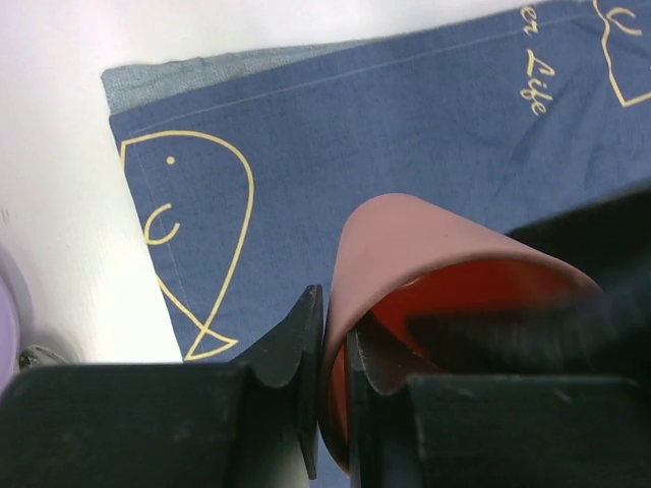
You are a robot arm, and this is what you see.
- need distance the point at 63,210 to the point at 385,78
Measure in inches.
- About 12.2 inches
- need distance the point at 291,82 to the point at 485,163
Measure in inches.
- About 7.6 inches
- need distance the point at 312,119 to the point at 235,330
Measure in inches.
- About 8.1 inches
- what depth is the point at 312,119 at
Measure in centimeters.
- About 35.6 centimeters
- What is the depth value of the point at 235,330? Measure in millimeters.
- About 365 millimeters
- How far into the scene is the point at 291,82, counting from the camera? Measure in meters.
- About 0.352 meters
